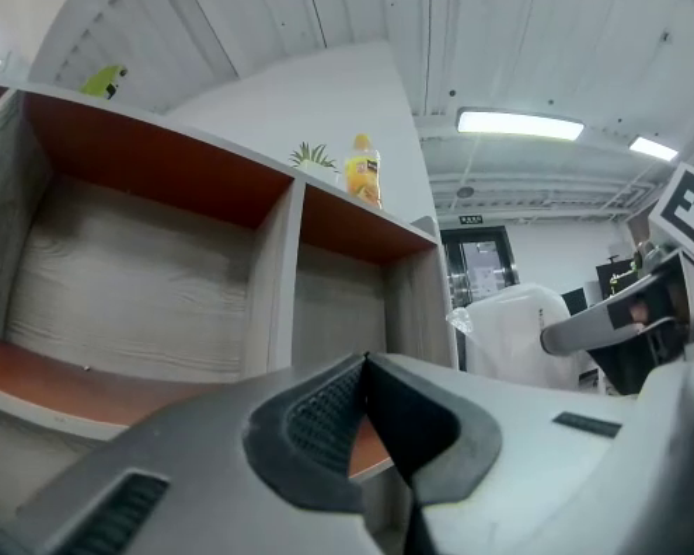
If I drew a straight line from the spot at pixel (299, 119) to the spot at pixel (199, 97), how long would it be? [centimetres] 140.8 cm
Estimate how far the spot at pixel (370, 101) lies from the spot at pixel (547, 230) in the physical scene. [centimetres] 406.9 cm
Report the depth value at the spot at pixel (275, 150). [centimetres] 69.4 cm
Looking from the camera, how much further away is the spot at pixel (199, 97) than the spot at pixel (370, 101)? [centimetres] 51.4 cm
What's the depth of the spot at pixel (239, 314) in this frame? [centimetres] 26.0 cm
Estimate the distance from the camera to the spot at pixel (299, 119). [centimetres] 73.8 cm
